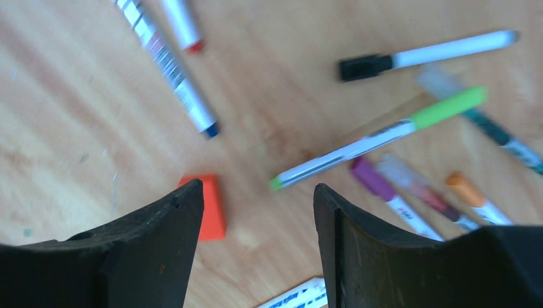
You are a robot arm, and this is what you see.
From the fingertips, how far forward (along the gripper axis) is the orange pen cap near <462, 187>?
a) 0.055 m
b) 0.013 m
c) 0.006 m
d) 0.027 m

d

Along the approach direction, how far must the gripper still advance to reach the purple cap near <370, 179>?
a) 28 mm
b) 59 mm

a

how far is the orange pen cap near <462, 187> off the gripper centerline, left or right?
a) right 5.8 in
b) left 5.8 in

a

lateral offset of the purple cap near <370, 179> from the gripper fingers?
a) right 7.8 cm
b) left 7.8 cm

a

